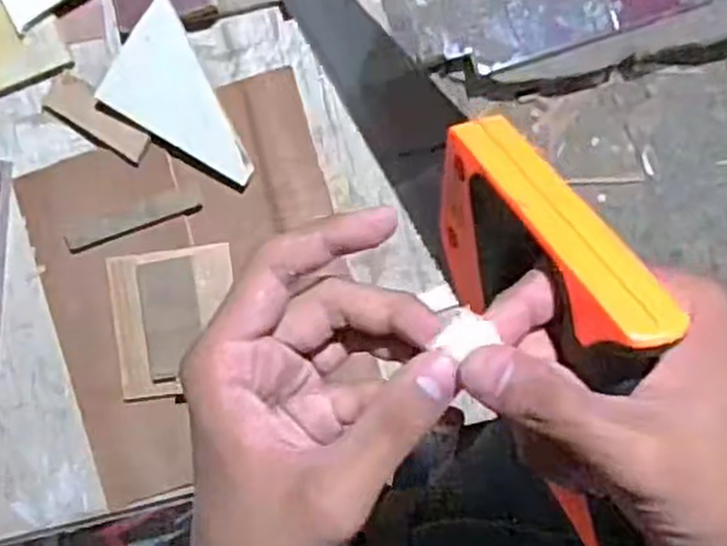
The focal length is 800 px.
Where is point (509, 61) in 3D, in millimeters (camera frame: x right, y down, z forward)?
(225, -339, 1296)

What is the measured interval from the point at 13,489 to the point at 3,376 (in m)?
0.110

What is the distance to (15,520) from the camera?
2.446 ft

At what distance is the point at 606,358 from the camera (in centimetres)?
27.7

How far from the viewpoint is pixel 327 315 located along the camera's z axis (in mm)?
298

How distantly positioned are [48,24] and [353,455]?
1.995 feet

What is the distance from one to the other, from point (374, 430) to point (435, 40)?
1.148m

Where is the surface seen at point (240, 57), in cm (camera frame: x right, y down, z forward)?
(-11.5, -19.8, 71.6)

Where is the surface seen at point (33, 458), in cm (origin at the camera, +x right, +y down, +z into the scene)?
(-31.6, 17.6, 73.5)

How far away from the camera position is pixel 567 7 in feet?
4.245

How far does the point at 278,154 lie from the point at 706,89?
0.961 meters

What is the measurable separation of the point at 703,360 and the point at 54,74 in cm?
63.0

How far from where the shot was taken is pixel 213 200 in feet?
2.339

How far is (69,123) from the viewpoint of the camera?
71.4 centimetres

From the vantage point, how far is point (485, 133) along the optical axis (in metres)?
0.316

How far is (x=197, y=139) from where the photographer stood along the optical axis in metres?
0.702

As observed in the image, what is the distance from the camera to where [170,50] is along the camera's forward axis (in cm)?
68.9
